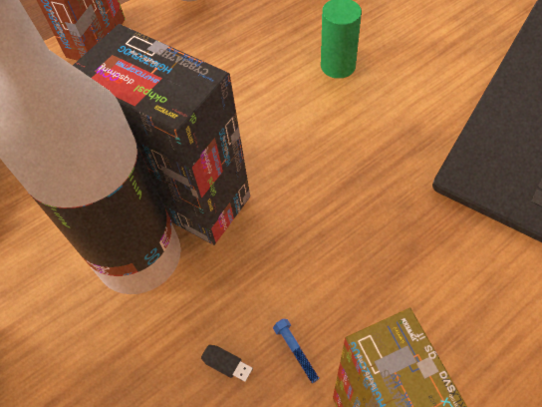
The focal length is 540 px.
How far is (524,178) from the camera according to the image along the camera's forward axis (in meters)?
0.504

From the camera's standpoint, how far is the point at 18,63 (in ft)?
0.912

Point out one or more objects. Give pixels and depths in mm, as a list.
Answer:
- USB stick (226,363): 435 mm
- bolt (295,348): 437 mm

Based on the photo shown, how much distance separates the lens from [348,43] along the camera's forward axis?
1.819 ft

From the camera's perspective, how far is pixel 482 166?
514 millimetres

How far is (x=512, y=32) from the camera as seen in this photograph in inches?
24.52

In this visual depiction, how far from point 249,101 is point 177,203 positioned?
0.175 metres

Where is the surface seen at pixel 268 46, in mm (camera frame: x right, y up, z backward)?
(-3, 184, -629)

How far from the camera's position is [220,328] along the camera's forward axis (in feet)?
1.509

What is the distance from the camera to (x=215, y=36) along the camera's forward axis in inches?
25.27

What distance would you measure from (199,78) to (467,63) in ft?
1.187

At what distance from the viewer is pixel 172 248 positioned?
0.472 meters

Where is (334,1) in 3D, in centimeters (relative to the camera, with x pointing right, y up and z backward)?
(6.5, 20.9, -54.9)
